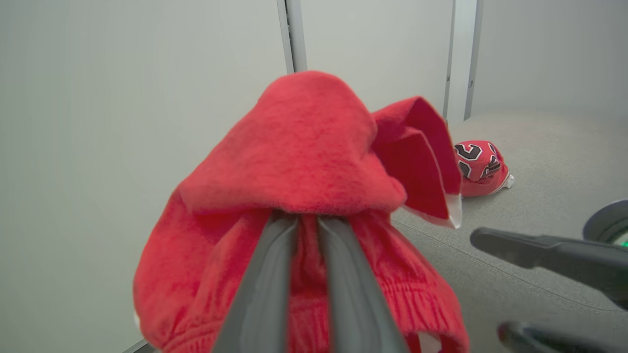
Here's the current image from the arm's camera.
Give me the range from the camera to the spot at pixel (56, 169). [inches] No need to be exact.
16
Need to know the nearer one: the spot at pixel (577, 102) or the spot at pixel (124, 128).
spot at pixel (124, 128)
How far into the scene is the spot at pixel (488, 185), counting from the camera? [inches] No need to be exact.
17
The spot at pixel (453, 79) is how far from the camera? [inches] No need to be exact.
52
